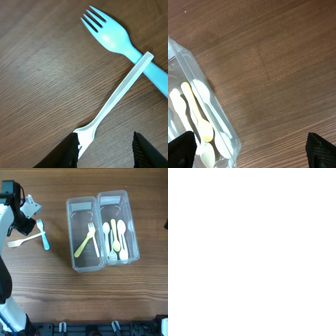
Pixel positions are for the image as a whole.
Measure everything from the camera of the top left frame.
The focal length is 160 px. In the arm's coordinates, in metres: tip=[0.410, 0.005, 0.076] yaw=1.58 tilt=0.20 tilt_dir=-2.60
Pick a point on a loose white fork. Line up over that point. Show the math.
Loose white fork: pixel (118, 92)
Where the gripper would land: (113, 93)
Error right in the picture ≈ 0.005 m
Error up in the picture ≈ 0.002 m
Picture right, in the arm's axes = (cos(yaw), sin(yaw)) = (cos(1.58), sin(1.58)) = (-0.009, 1.000)
Picture up, in the arm's axes = (-sin(yaw), cos(yaw)) = (-1.000, -0.009)
Move = error right × picture right + error up × picture up = 0.005 × (-0.009, 1.000) + 0.002 × (-1.000, -0.009) = (-0.002, 0.005) m
Goal = tip + move = (0.410, 0.005) + (-0.002, 0.005) = (0.408, 0.010) m
Distance to move = √((-0.002)² + 0.005²) = 0.005 m
Already lined up (within 0.02 m)? 0.005 < 0.02, so yes
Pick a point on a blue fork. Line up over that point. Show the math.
Blue fork: pixel (160, 78)
Where the gripper would land: (113, 93)
Error right in the picture ≈ 0.049 m
Error up in the picture ≈ 0.020 m
Picture right, in the arm's axes = (cos(yaw), sin(yaw)) = (cos(1.58), sin(1.58)) = (-0.009, 1.000)
Picture up, in the arm's axes = (-sin(yaw), cos(yaw)) = (-1.000, -0.009)
Move = error right × picture right + error up × picture up = 0.049 × (-0.009, 1.000) + 0.020 × (-1.000, -0.009) = (-0.020, 0.049) m
Goal = tip + move = (0.410, 0.005) + (-0.020, 0.049) = (0.390, 0.054) m
Distance to move = √((-0.020)² + 0.049²) = 0.053 m
Already lined up (within 0.02 m)? 0.053 ≥ 0.02, so no
